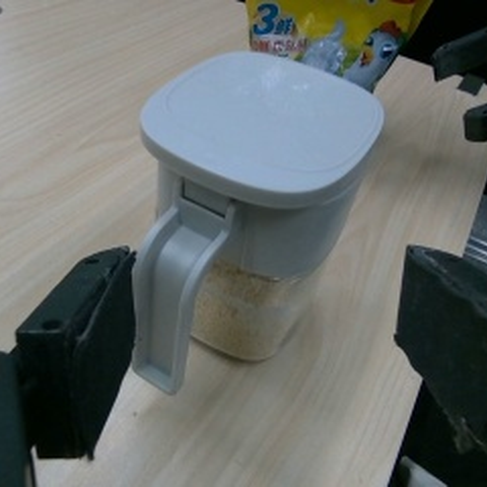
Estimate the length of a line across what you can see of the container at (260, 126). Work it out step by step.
True span ≈ 14.0 cm
Opposite edges: (160, 389), (284, 60)
Span in the image = sqrt((284 - 160)^2 + (389 - 60)^2) = 352 px
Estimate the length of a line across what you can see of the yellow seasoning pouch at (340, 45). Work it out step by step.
True span ≈ 10.4 cm
Opposite edges: (250, 45), (400, 45)
Span in the image = 400 - 250 = 150 px
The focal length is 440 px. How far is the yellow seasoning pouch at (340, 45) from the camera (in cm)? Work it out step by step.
Distance = focal length * true span / span in the image = 440 * 10.4 / 150 = 30.5 cm
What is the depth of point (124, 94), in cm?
37.0
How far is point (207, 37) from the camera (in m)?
0.472
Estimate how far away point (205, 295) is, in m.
0.187
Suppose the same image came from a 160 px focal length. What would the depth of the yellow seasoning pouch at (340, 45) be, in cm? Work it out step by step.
Distance = focal length * true span / span in the image = 160 * 10.4 / 150 = 11.1 cm
